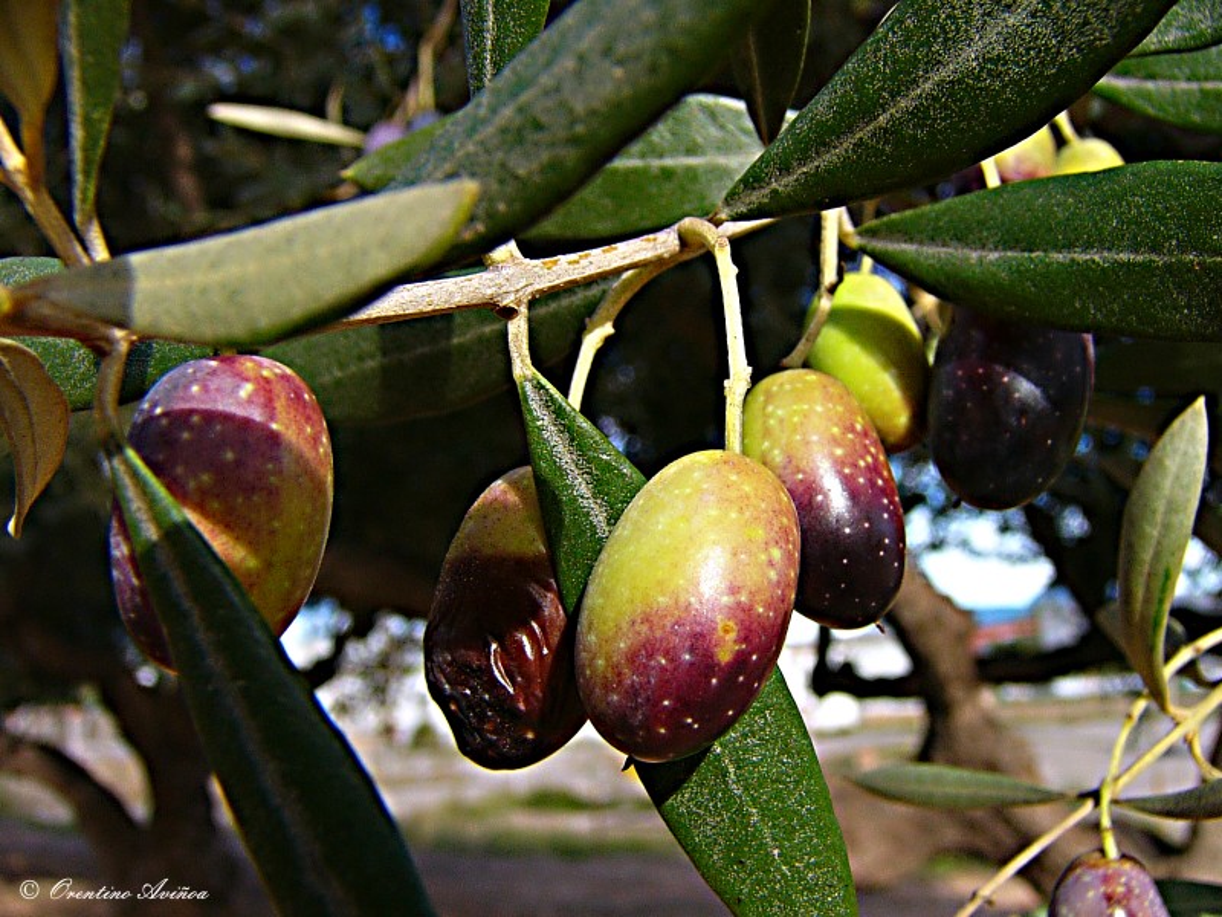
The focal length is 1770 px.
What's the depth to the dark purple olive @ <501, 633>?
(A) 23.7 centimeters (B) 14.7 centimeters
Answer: B
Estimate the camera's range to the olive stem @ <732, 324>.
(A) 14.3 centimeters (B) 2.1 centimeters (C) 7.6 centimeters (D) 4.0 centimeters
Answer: A
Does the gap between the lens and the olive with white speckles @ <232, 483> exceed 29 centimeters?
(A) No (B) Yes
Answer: A
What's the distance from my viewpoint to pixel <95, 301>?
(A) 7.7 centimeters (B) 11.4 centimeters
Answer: B
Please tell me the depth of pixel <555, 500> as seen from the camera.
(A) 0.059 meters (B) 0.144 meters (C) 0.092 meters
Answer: B
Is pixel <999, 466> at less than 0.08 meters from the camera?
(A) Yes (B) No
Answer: B
